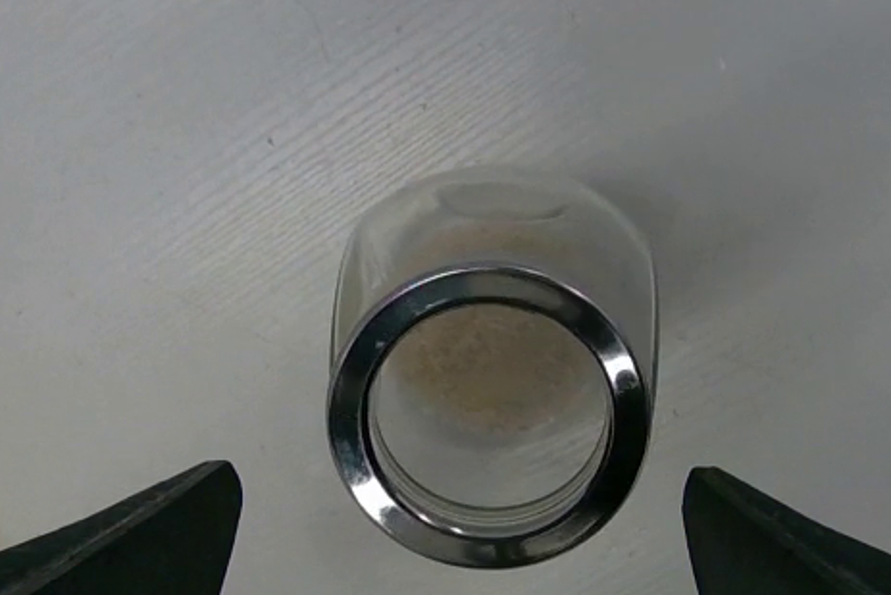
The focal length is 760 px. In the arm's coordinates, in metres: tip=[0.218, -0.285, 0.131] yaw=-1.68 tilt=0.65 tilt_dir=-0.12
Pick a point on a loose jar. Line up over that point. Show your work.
Loose jar: pixel (493, 411)
Going straight down, the gripper lands at: (471, 367)
Gap right in the picture ~ 0.008 m
Gap up in the picture ~ -0.016 m
Picture right, in the arm's axes = (cos(yaw), sin(yaw)) = (cos(-1.68), sin(-1.68)) = (-0.109, -0.994)
Picture up, in the arm's axes = (-sin(yaw), cos(yaw)) = (0.994, -0.109)
Move = gap right * picture right + gap up * picture up = 0.008 * (-0.109, -0.994) + (-0.016) * (0.994, -0.109) = (-0.017, -0.006) m
Target = tip + move = (0.218, -0.285) + (-0.017, -0.006) = (0.201, -0.291) m
Distance to move = sqrt((-0.017)**2 + (-0.006)**2) = 0.018 m
Lined up to begin with (within 0.02 m)? 0.018 < 0.02, so yes
